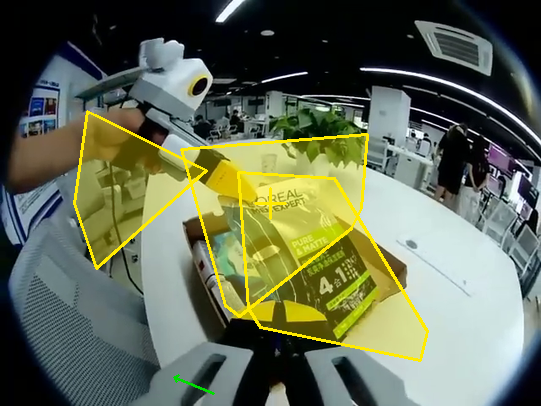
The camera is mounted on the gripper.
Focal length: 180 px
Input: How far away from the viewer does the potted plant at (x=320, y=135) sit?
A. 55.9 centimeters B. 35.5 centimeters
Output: A
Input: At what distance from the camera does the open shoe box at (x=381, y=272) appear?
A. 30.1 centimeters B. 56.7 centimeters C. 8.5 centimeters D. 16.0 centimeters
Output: A
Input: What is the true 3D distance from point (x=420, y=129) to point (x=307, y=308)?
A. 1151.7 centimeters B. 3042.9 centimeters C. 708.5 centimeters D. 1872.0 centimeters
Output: C
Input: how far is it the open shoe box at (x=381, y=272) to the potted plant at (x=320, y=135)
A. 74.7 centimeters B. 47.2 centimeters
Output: B
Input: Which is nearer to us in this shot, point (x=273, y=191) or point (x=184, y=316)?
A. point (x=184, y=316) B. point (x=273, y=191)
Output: B
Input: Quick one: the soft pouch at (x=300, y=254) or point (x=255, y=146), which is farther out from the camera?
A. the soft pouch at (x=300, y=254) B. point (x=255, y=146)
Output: B
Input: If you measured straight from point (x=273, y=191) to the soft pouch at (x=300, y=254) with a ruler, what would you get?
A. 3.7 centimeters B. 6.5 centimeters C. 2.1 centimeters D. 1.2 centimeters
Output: B
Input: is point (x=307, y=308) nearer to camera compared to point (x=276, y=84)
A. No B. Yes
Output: B
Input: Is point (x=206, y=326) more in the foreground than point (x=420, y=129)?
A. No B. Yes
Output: B
